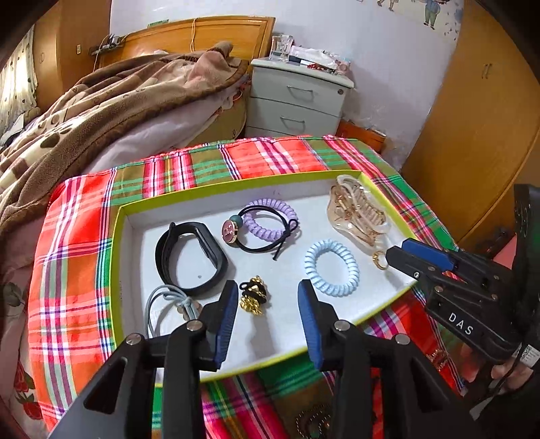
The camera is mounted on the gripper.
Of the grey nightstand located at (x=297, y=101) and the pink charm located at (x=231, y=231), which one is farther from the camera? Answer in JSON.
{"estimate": "grey nightstand"}

